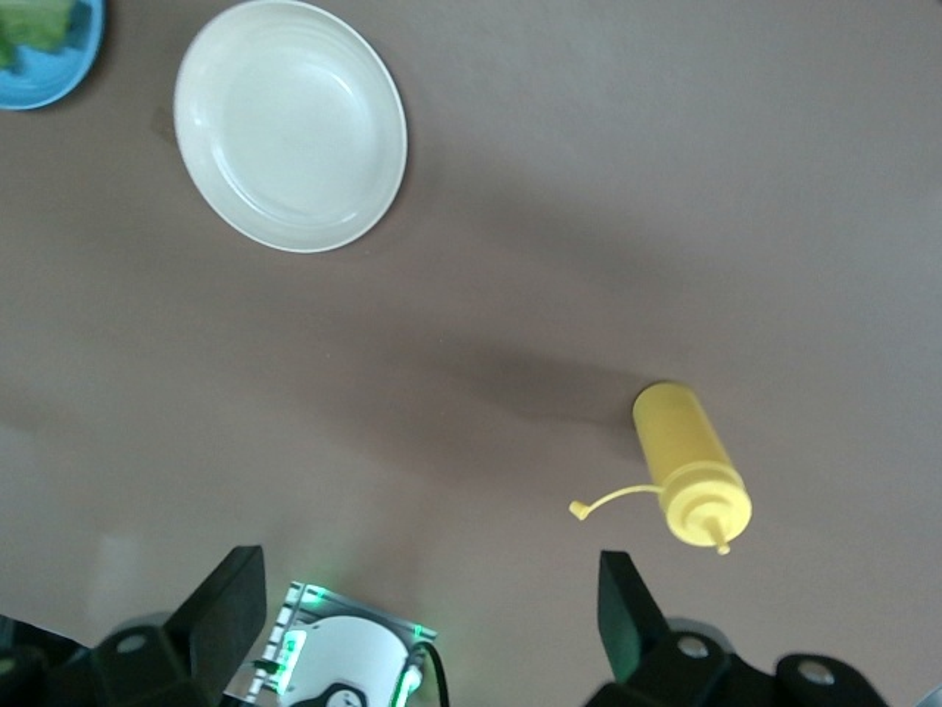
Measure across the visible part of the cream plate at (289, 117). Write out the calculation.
Physical size: about 20.0 cm
Opposite edges: (175, 125), (405, 125)
Size in pixels = 405 - 175 = 230 px
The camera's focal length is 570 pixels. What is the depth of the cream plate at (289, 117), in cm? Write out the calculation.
Depth = focal length * physical size / size in pixels = 570 * 20.0 / 230 = 49.6 cm
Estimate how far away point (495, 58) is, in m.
0.461
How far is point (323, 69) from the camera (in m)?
0.472
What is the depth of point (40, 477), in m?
0.688
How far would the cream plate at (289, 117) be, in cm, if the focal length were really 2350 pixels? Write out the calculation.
Depth = focal length * physical size / size in pixels = 2350 * 20.0 / 230 = 204.3 cm
